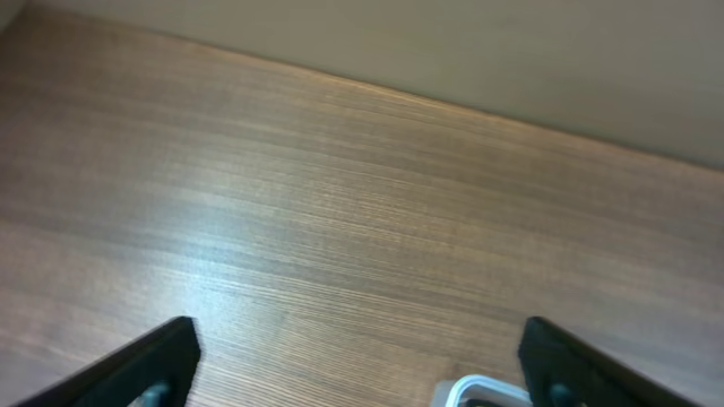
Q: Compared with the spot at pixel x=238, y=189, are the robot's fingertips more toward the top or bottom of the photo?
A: bottom
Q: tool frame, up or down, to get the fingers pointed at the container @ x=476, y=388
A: down
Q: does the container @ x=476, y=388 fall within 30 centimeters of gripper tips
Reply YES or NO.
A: YES
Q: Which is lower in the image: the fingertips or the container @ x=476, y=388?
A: the container @ x=476, y=388
